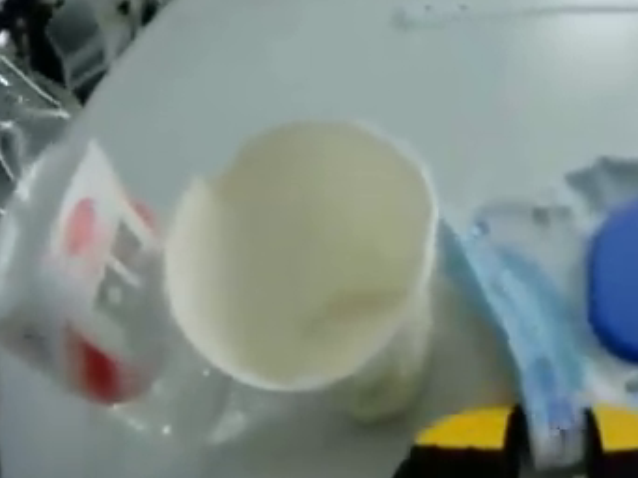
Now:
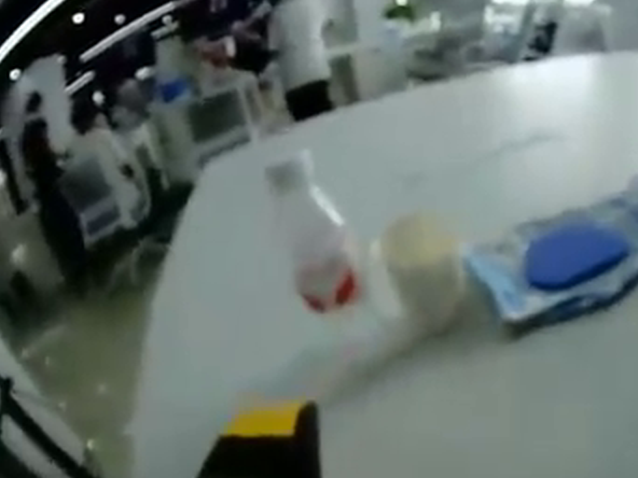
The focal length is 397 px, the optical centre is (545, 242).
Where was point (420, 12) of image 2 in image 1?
out of view
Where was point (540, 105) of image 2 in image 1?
out of view
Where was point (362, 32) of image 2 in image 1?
out of view
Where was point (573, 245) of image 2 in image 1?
out of view
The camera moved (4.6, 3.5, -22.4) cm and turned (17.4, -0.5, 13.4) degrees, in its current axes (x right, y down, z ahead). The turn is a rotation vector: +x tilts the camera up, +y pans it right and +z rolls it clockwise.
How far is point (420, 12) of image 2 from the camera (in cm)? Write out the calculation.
In image 1: out of view, so can't triangulate
Depth by eye: about 312.6 cm
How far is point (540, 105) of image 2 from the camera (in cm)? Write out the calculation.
In image 1: out of view, so can't triangulate
Depth by eye: about 82.4 cm
